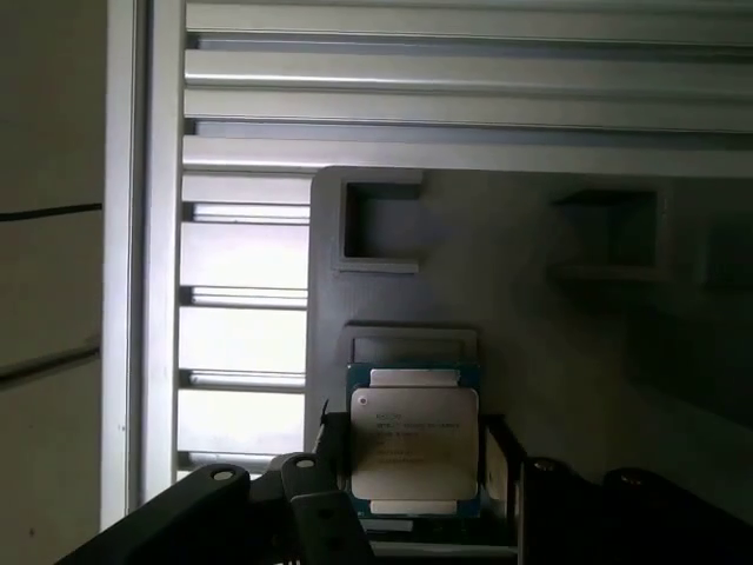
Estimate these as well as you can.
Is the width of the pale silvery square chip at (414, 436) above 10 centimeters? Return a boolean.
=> False
